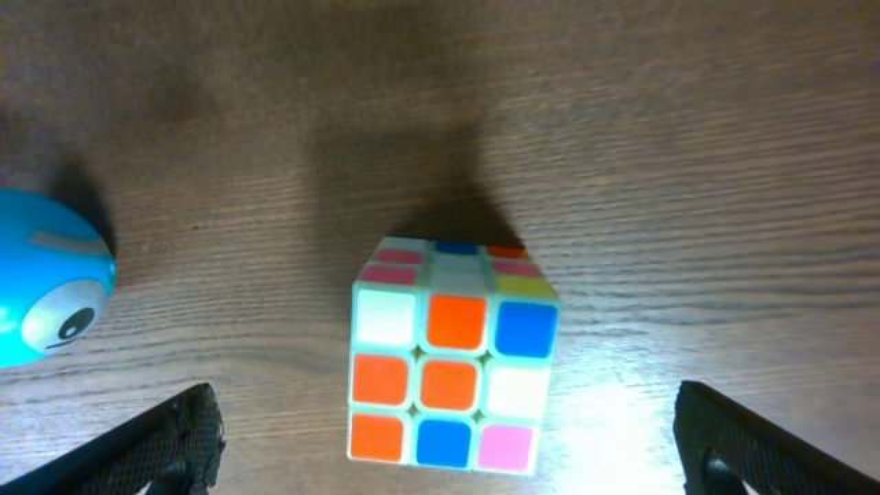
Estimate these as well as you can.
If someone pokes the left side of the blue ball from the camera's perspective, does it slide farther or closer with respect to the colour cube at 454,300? closer
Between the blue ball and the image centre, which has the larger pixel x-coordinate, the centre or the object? the centre
